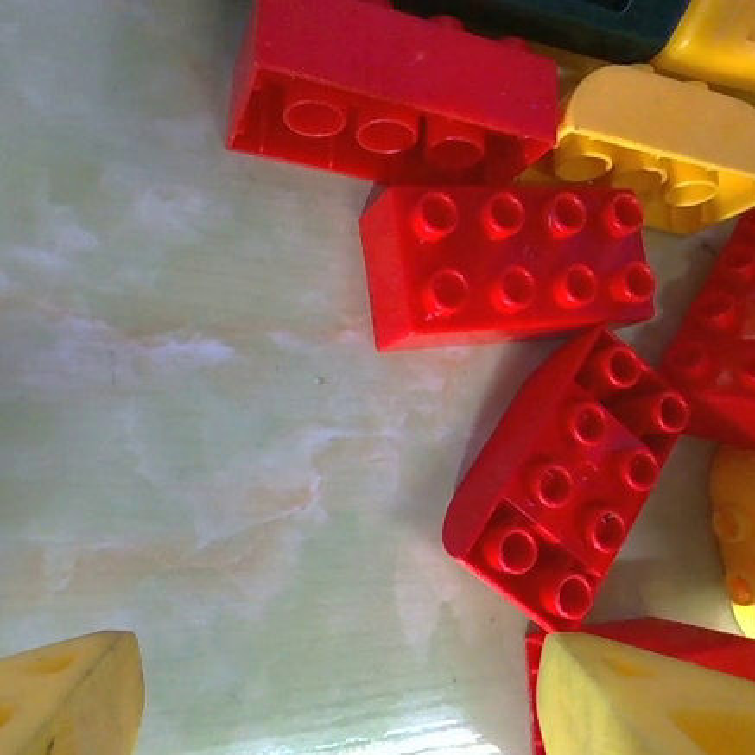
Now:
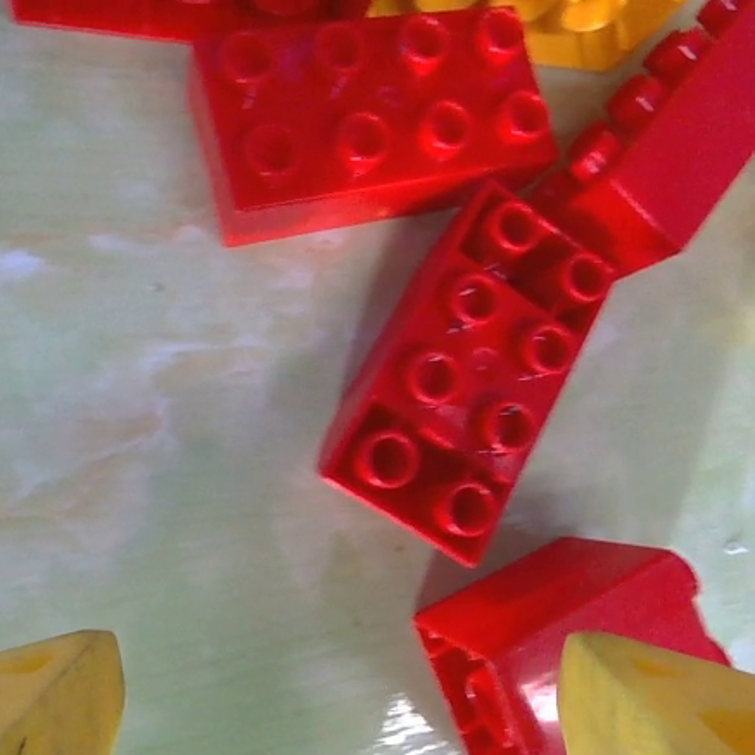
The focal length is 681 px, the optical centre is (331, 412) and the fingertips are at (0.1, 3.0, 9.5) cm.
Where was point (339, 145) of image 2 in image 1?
[498, 292]
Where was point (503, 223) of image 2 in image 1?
[612, 363]
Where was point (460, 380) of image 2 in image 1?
[572, 489]
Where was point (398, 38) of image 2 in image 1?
[547, 209]
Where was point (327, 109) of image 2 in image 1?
[492, 262]
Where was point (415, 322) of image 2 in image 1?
[540, 437]
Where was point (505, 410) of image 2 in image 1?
[604, 517]
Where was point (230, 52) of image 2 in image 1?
[424, 209]
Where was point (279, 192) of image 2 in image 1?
[447, 323]
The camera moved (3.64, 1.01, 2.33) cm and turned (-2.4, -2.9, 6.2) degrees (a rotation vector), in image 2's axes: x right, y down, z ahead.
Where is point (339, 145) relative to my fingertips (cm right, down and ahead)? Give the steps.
Same point in image 1: (498, 292)
Lens distortion: small
Corrected for the turn = (498, 292) rotated by (2.4, 2.9, -6.2) degrees = (521, 241)
Shift in x = 521 − 339 = 182 px
Pixels from centre = 521 − 331 = 190 px
Depth = (focal length × move right − pixels from centre × move ahead) ÷ shift = (681 × 3.64 − 190 × 2.33) ÷ 182 = (2478.84 − 442.7) ÷ 182 = 2036.14 ÷ 182 = 11.2 cm
Right of the camera = (x − centre x) × depth ÷ focal length = (339 − 331) × 11.2 ÷ 681 = 0.1 cm
Down from the camera = (y − centre y) × depth ÷ focal length = (145 − 412) × 11.2 ÷ 681 = -4.4 cm
From the fingertips = (right, down, depth) − fingertips = (0.1, -4.4, 11.2) − (0.1, 3.0, 9.5) = (0.0, -7.4, 1.7) cm
Would closing now pinch that exact spot? no
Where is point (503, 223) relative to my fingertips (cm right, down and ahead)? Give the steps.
Same point in image 1: (612, 363)
Lens distortion: small
Corrected for the turn = (612, 363) rotated by (2.4, 2.9, -6.2) degrees = (646, 300)
Shift in x = 646 − 503 = 143 px
Pixels from centre = 646 − 331 = 315 px
Depth = (focal length × move right − pixels from centre × move ahead) ÷ shift = (681 × 3.64 − 315 × 2.33) ÷ 143 = (2478.84 − 733.95) ÷ 143 = 1744.89 ÷ 143 = 12.2 cm
Right of the camera = (x − centre x) × depth ÷ focal length = (503 − 331) × 12.2 ÷ 681 = 3.1 cm
Down from the camera = (y − centre y) × depth ÷ focal length = (223 − 412) × 12.2 ÷ 681 = -3.4 cm
From the fingertips = (right, down, depth) − fingertips = (3.1, -3.4, 12.2) − (0.1, 3.0, 9.5) = (3.0, -6.4, 2.7) cm
Would closing now pinch that exact spot? no
